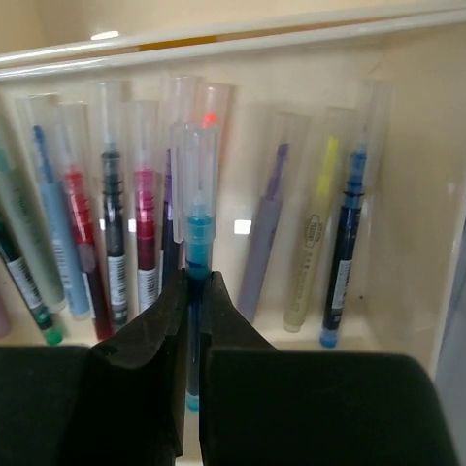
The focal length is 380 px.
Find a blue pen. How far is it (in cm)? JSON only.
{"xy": [40, 111], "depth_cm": 17.0}
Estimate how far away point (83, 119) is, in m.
0.17
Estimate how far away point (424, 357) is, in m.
0.14
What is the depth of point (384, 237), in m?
0.18
